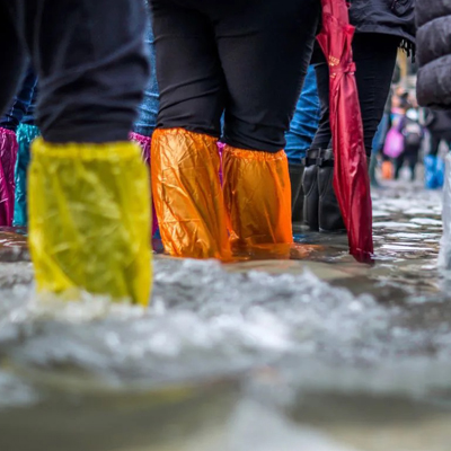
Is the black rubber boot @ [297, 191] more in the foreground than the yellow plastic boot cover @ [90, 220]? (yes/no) No.
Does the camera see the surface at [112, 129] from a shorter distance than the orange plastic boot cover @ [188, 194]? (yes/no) Yes.
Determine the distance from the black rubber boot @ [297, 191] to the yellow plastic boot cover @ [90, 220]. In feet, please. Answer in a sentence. The distance of the black rubber boot @ [297, 191] from the yellow plastic boot cover @ [90, 220] is about 6.7ft.
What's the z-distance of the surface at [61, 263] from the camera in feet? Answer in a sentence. The camera is separated from the surface at [61, 263] by 8.3ft.
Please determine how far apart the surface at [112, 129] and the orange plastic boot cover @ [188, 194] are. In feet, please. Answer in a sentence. Between the surface at [112, 129] and the orange plastic boot cover @ [188, 194], the distance is 2.4ft.
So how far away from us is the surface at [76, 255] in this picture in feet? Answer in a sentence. Judging by eye, the surface at [76, 255] is 8.3ft from the camera.
